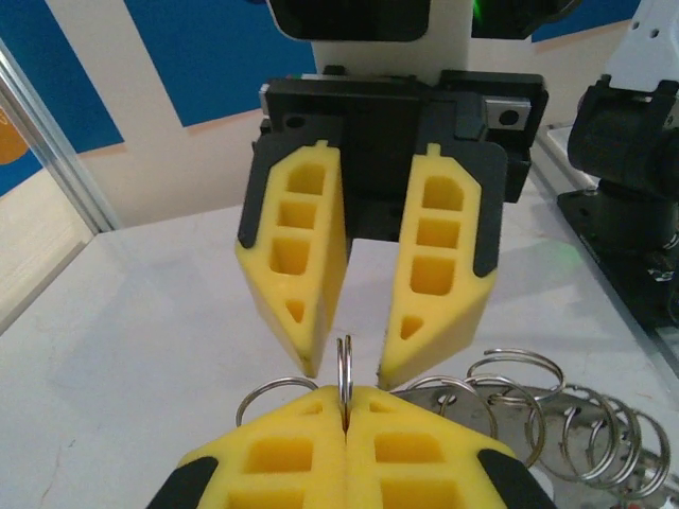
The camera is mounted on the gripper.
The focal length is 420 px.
Seen from the camera, which is farther off, pixel [88, 209] or pixel [174, 390]? pixel [88, 209]
Seen from the camera, which is farther off, pixel [404, 188] or pixel [369, 362]? pixel [369, 362]
Seen from the camera, which is farther off, pixel [288, 346] or pixel [180, 186]? pixel [180, 186]
Tell me how far into the scene pixel [209, 367] sits, measured from the camera. approximately 40.3 cm
How far apart, point to point, are pixel [180, 186] and pixel [404, 188]? approximately 67.4 cm
